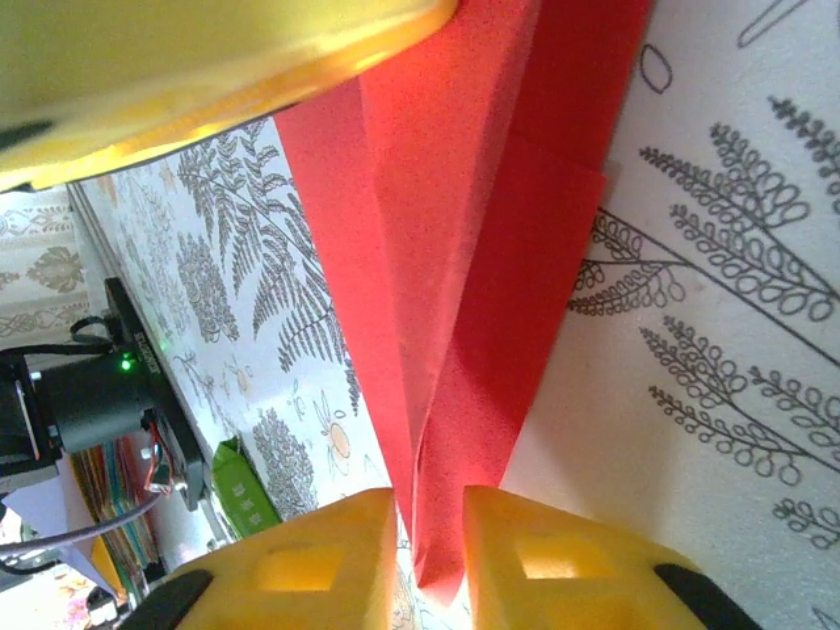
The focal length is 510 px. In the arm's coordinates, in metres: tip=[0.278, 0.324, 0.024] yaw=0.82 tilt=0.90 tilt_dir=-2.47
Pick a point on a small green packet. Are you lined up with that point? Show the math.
Small green packet: at (250, 511)
Spot straight below the gripper: (437, 506)
Offset right in the image ≈ -0.130 m
Offset up in the image ≈ -0.085 m
Image right, in the arm's axes = (cos(yaw), sin(yaw)) = (cos(0.82), sin(0.82)) = (0.682, 0.731)
Image up, in the arm's axes = (-sin(yaw), cos(yaw)) = (-0.731, 0.682)
Move = offset right × image right + offset up × image up = -0.130 × (0.682, 0.731) + (-0.085) × (-0.731, 0.682) = (-0.027, -0.153) m
New position = tip + move = (0.278, 0.324) + (-0.027, -0.153) = (0.251, 0.171) m
Distance to move = √((-0.027)² + (-0.153)²) = 0.155 m
Lined up (within 0.02 m)? 0.155 ≥ 0.02, so no
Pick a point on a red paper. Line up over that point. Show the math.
Red paper: at (444, 169)
Spot straight below the gripper: (437, 506)
Offset right in the image ≈ 0.002 m
Offset up in the image ≈ 0.059 m
Image right, in the arm's axes = (cos(yaw), sin(yaw)) = (cos(0.82), sin(0.82)) = (0.682, 0.731)
Image up, in the arm's axes = (-sin(yaw), cos(yaw)) = (-0.731, 0.682)
Move = offset right × image right + offset up × image up = 0.002 × (0.682, 0.731) + 0.059 × (-0.731, 0.682) = (-0.042, 0.042) m
New position = tip + move = (0.278, 0.324) + (-0.042, 0.042) = (0.236, 0.366) m
Distance to move = √((-0.042)² + 0.042²) = 0.059 m
Lined up already (within 0.02 m)? 0.059 ≥ 0.02, so no
